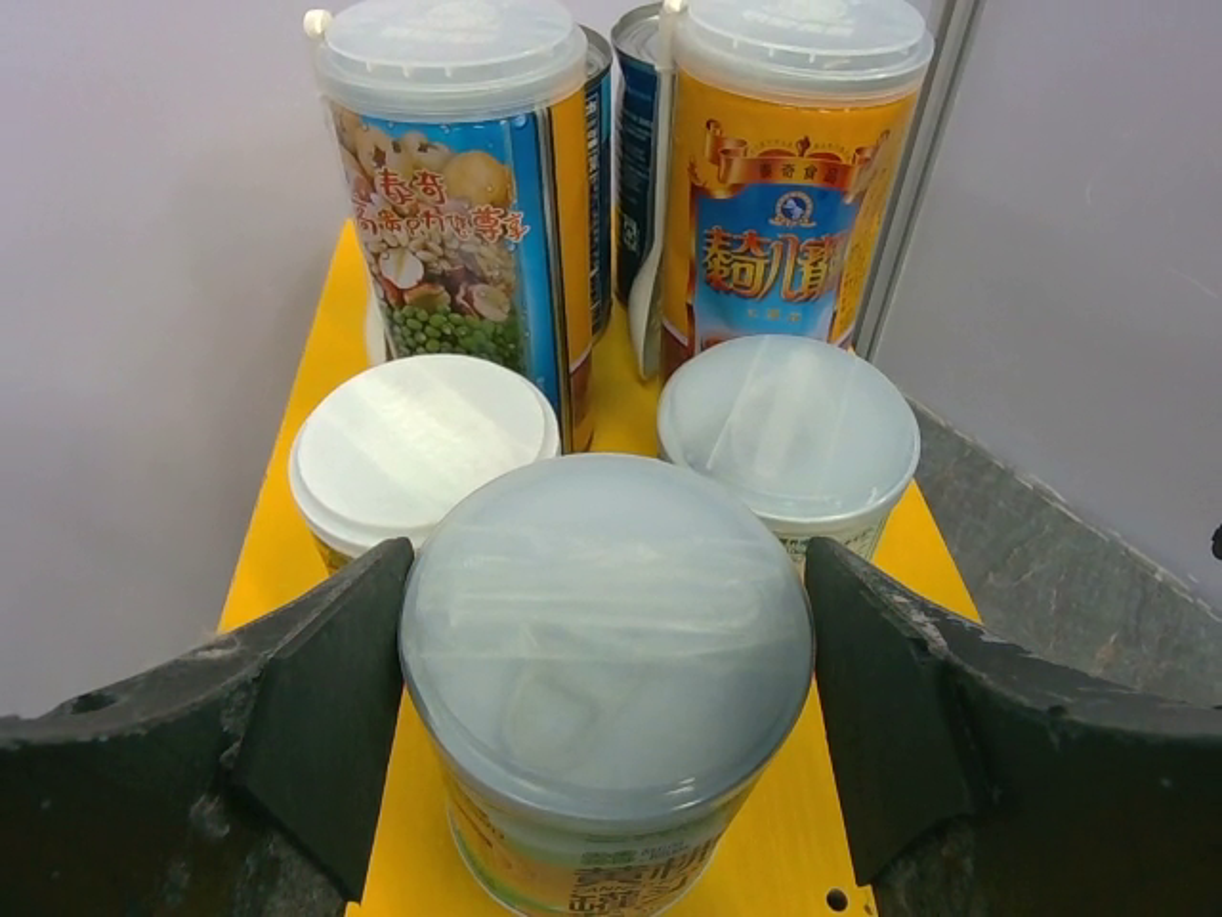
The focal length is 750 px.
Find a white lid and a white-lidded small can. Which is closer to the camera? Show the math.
White lid: at (608, 640), depth ~ 12.6 cm
White-lidded small can: at (787, 419), depth ~ 19.1 cm
Compare the depths: 12.6 < 19.1
Closer: white lid
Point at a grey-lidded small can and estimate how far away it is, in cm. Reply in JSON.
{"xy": [634, 37], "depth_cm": 27.3}
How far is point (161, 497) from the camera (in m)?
0.451
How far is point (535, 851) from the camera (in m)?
0.127
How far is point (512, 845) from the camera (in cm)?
13.0
